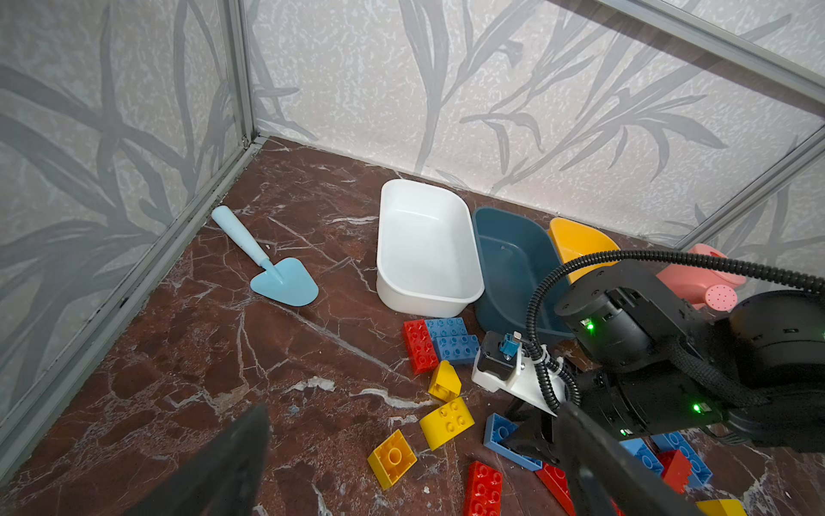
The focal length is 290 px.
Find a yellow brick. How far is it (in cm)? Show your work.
Pixel: (448, 420)
Edges: (425, 435), (468, 410)
Size in pixels = sqrt((468 - 425)^2 + (435 - 410)^2) = 50 px
Physical size: about 5.9 cm
Distance = focal length * physical size / size in pixels = 290 * 5.9 / 50 = 34.2 cm
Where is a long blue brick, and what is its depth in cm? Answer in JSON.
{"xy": [502, 427], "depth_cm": 34.8}
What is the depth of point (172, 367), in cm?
31.0
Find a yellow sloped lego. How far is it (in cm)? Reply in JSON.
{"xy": [445, 384], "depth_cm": 35.0}
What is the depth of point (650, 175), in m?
0.71
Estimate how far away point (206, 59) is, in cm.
48.4
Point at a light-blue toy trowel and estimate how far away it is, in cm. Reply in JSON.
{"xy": [285, 282], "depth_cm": 40.6}
